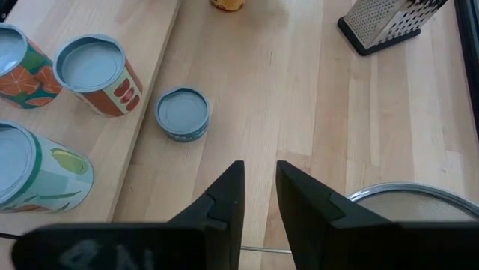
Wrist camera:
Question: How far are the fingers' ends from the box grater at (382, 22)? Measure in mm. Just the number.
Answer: 339

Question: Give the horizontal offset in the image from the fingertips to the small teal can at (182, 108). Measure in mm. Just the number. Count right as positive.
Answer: -80

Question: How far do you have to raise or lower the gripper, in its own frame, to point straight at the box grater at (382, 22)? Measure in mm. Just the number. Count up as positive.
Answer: 84

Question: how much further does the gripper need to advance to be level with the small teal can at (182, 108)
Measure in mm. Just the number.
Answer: 194

